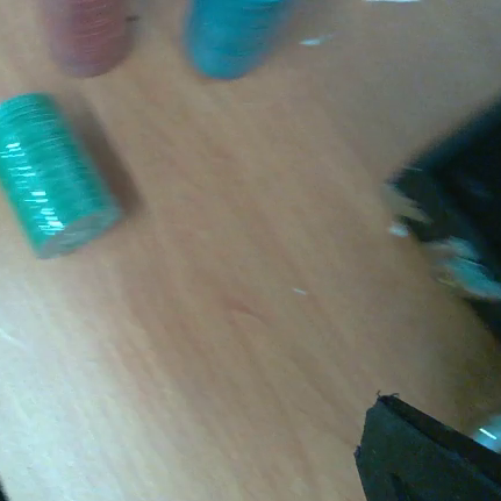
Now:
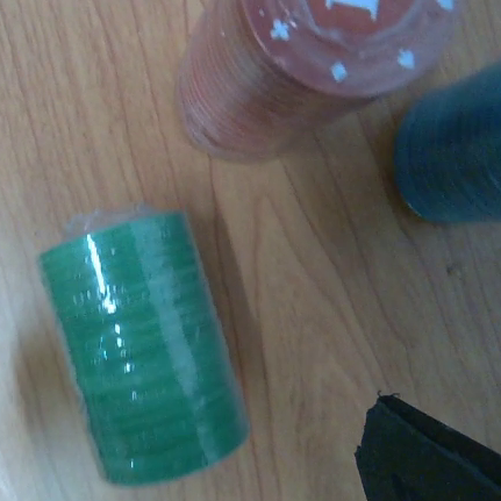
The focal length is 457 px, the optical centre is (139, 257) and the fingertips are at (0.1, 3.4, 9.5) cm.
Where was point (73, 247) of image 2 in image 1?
out of view
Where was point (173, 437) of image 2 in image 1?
[64, 200]
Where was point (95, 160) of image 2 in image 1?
[6, 89]
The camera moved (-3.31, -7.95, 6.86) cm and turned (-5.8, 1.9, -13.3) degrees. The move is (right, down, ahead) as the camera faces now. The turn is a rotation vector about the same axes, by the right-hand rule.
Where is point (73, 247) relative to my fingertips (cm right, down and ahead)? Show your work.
In image 1: out of view, so can't triangulate
Estimated depth ≈ 9.4 cm
Right of the camera = (x - centre x) × depth / focal length = (73 - 139) × 9.4 / 457 = -1.4 cm
Down from the camera = (y - centre y) × depth / focal length = (247 - 257) × 9.4 / 457 = -0.2 cm
From the fingertips = (right, down, depth) - fingertips = (-1.4, -0.2, 9.4) - (0.1, 3.4, 9.5) = (-1.5, -3.6, -0.1) cm
Between the fingers? no
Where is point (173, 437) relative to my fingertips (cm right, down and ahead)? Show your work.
In image 1: (64, 200)
Lens distortion: small
With the camera's turn undone = (64, 200) rotated by (5.8, -1.9, 13.3) degrees = (68, 134)
Disparity in y = 134 - 437 = -303 px
Pixels from centre = 134 - 257 = -123 px
Depth = (focal length × move down - pixels from centre × move ahead) / disparity = (457 × (-7.95) - (-123) × 6.86) / (-303) = (-3633.15 - (-843.78)) / (-303) = -2789.37 / (-303) = 9.2 cm
Right of the camera = (x - centre x) × depth / focal length = (173 - 139) × 9.2 / 457 = 0.7 cm
Down from the camera = (y - centre y) × depth / focal length = (437 - 257) × 9.2 / 457 = 3.6 cm
From the fingertips = (right, down, depth) - fingertips = (0.7, 3.6, 9.2) - (0.1, 3.4, 9.5) = (0.6, 0.2, -0.3) cm
Between the fingers? yes
